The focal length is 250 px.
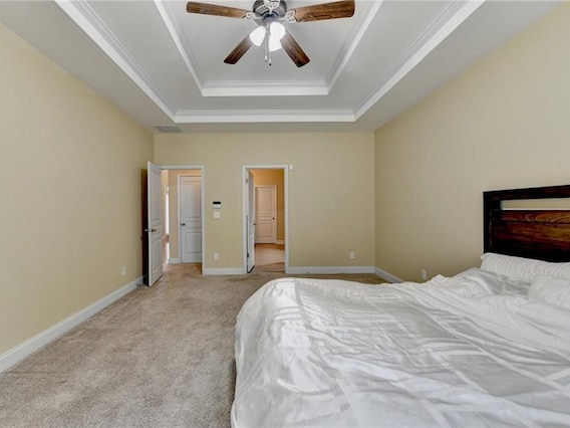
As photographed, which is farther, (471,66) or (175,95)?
(175,95)

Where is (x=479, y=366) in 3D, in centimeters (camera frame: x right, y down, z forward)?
(73, 58, 98)

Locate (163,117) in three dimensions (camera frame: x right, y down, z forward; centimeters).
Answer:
(-187, -147, 365)

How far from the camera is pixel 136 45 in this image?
2.28 meters

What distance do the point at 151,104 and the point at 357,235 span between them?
3913 millimetres

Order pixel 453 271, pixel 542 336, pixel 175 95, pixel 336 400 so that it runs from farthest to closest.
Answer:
1. pixel 175 95
2. pixel 453 271
3. pixel 542 336
4. pixel 336 400

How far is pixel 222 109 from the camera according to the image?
3820mm

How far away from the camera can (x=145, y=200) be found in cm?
404

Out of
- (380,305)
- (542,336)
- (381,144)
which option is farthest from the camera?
(381,144)

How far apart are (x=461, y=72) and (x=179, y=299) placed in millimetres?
4170

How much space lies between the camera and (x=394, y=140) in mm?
3942

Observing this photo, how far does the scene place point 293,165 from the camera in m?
4.56

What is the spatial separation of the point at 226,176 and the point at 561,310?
4214 mm

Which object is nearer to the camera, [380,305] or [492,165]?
[380,305]

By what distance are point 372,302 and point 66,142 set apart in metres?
3.20

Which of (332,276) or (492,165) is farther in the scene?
(332,276)

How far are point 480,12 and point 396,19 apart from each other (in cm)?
56

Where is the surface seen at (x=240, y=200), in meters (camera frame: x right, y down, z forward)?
(-0.85, -0.25, 4.54)

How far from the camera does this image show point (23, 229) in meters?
1.95

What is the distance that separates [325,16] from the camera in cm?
193

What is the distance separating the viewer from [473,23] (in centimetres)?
197

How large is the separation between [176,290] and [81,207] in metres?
1.68

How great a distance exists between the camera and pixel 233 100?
11.6ft
